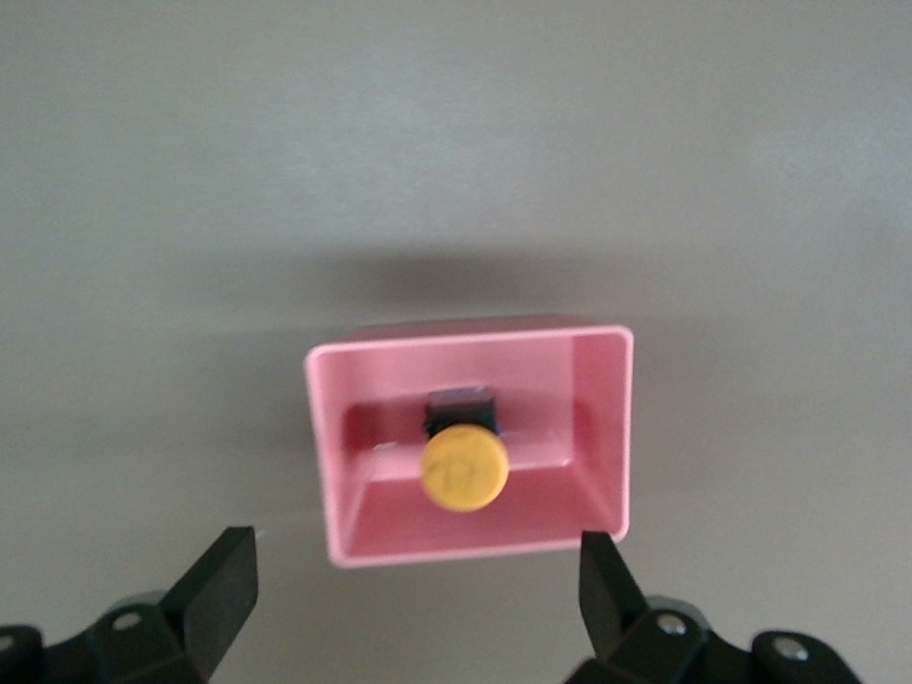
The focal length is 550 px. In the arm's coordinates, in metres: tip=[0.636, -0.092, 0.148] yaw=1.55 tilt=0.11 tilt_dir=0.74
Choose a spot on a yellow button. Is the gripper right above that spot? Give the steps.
Yellow button: at (463, 462)
Spot straight below the gripper: (417, 397)
Error right in the picture ~ 0.019 m
Error up in the picture ~ -0.006 m
Picture right, in the arm's axes = (cos(yaw), sin(yaw)) = (cos(1.55), sin(1.55)) = (0.021, 1.000)
Picture up, in the arm's axes = (-sin(yaw), cos(yaw)) = (-1.000, 0.021)
Move = error right * picture right + error up * picture up = 0.019 * (0.021, 1.000) + (-0.006) * (-1.000, 0.021) = (0.006, 0.019) m
New position = tip + move = (0.636, -0.092) + (0.006, 0.019) = (0.642, -0.073) m
Length of the move = sqrt(0.006**2 + 0.019**2) = 0.01992 m
Lined up (within 0.02 m)? 0.01992 < 0.02, so yes
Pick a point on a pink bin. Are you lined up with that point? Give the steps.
Pink bin: at (556, 371)
Spot straight below the gripper: (417, 397)
Error right in the picture ~ 0.081 m
Error up in the picture ~ 0.013 m
Picture right, in the arm's axes = (cos(yaw), sin(yaw)) = (cos(1.55), sin(1.55)) = (0.021, 1.000)
Picture up, in the arm's axes = (-sin(yaw), cos(yaw)) = (-1.000, 0.021)
Move = error right * picture right + error up * picture up = 0.081 * (0.021, 1.000) + 0.013 * (-1.000, 0.021) = (-0.011, 0.081) m
New position = tip + move = (0.636, -0.092) + (-0.011, 0.081) = (0.625, -0.011) m
Length of the move = sqrt((-0.011)**2 + 0.081**2) = 0.082 m
Lined up (within 0.02 m)? 0.082 >= 0.02, so no
